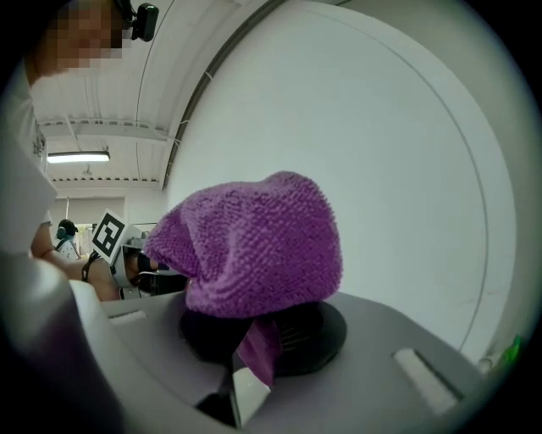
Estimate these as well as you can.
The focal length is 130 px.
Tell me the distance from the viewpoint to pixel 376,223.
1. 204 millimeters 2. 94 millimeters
1
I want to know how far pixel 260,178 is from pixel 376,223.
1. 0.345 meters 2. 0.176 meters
1
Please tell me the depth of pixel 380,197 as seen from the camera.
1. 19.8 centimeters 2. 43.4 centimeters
1
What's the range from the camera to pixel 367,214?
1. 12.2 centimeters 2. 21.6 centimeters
2
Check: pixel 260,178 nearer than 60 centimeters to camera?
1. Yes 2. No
1
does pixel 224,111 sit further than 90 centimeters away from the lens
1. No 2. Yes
1
